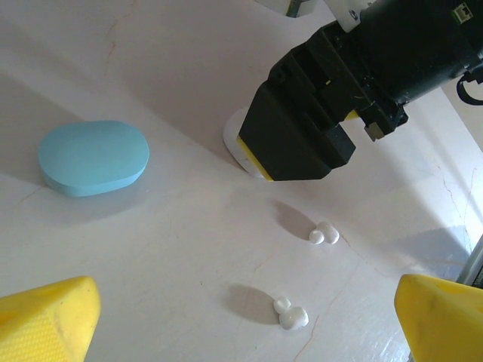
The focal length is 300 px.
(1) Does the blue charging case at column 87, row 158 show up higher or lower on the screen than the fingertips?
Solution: higher
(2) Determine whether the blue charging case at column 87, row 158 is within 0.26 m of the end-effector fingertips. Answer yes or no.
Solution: yes
